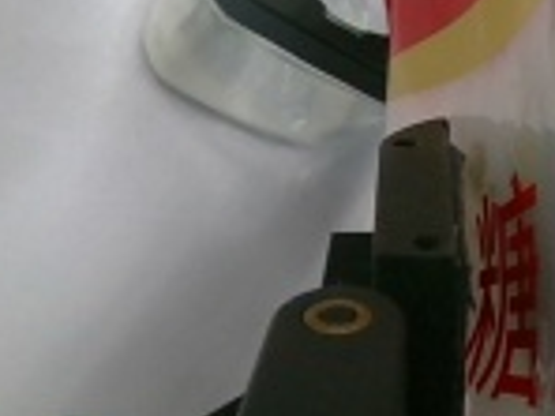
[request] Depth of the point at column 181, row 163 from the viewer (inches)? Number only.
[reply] 10.3
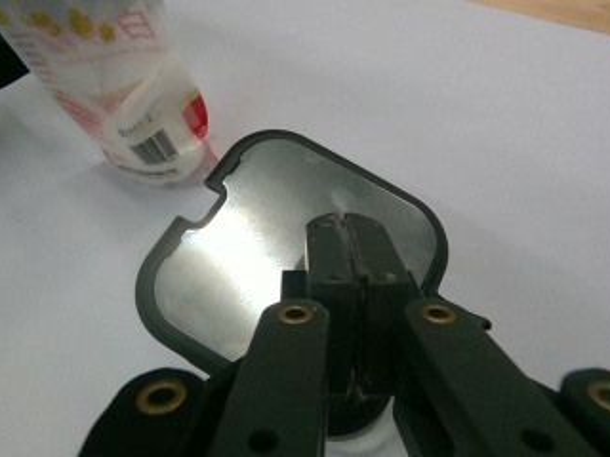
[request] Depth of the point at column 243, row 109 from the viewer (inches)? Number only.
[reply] 12.8
